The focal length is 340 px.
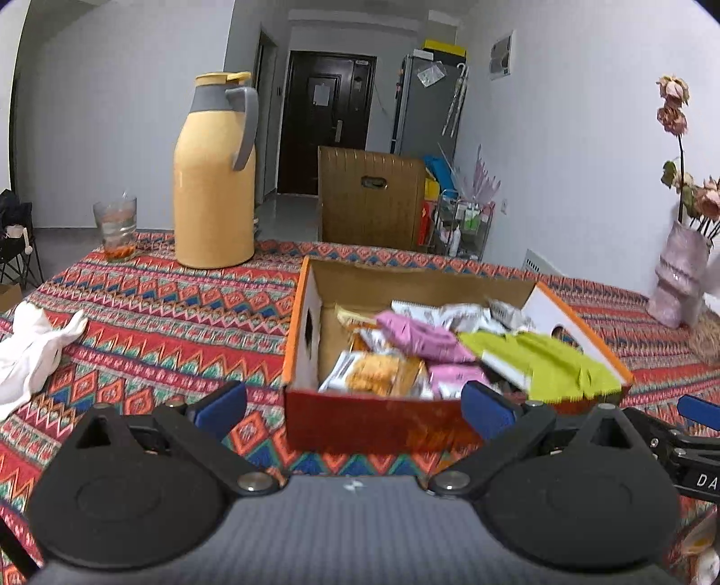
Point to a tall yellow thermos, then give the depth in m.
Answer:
(213,174), 0.425 m

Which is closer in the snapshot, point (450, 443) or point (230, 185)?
point (450, 443)

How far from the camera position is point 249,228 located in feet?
1.706

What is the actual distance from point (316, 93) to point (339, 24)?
1068mm

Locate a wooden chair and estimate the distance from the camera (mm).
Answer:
(371, 203), 1095 mm

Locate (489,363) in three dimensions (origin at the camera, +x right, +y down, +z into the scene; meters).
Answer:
(0.122, 0.057, 0.284)

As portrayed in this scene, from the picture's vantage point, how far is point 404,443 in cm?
23.1

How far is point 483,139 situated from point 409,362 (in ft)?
7.656

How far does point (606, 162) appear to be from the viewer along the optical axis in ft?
2.913

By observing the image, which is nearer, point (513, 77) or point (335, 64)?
point (513, 77)

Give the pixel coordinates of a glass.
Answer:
(114, 229)

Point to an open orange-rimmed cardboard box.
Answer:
[311, 315]

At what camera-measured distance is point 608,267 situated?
0.911 meters

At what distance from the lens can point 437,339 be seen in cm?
30.1

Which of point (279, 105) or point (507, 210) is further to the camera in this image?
point (279, 105)

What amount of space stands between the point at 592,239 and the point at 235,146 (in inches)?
47.13

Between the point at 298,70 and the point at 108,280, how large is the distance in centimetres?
450.9

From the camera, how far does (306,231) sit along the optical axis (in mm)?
3075

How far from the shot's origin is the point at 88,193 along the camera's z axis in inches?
90.12

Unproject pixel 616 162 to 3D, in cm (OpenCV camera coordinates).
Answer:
(91.4, -48.3, 83.7)

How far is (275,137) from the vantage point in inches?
156.73

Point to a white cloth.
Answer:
(31, 350)
